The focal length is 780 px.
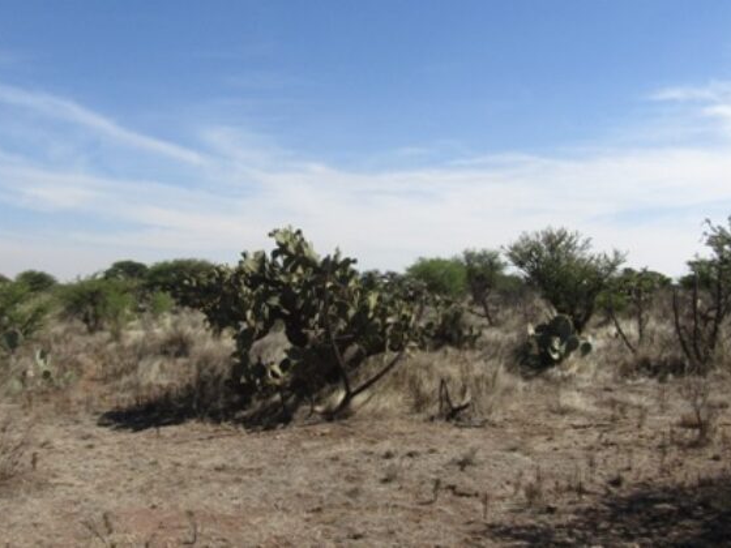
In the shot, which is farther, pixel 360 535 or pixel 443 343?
pixel 443 343

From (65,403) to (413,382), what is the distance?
4.52 m

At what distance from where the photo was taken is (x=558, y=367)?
12.7m

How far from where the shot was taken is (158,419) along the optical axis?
9.61 m

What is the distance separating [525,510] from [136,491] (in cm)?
322

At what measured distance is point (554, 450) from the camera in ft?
25.0

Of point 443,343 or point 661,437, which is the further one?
point 443,343

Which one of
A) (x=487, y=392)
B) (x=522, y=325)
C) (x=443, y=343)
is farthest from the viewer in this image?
(x=522, y=325)

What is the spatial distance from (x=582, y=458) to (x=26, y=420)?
6.48 meters

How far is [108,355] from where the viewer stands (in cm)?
1444

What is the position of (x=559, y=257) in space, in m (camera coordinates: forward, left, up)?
(19.12, -4.81, 0.40)

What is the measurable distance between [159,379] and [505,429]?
5.84m

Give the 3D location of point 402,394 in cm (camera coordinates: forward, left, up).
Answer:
(1024, -49, -158)

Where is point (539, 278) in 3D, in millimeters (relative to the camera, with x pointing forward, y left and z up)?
(19441, -4390, -117)

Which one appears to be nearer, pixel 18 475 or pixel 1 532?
pixel 1 532

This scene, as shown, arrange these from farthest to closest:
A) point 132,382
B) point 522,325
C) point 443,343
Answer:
point 522,325 > point 443,343 > point 132,382

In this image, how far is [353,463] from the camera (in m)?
7.38

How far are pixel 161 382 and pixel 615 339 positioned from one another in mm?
9357

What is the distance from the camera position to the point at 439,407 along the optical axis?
9564mm

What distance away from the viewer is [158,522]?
5789mm

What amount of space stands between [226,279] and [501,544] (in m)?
7.08

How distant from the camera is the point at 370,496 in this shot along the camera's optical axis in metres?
6.33

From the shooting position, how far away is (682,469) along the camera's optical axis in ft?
22.1
